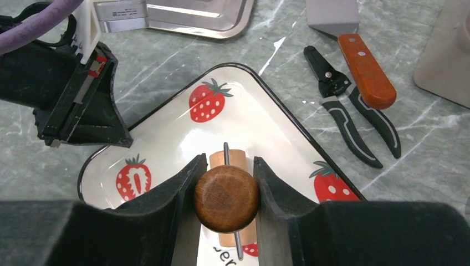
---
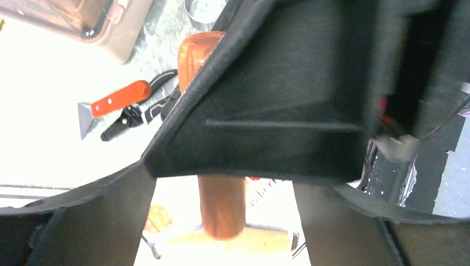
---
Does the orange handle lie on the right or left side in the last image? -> Left
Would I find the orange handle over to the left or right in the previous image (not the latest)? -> Right
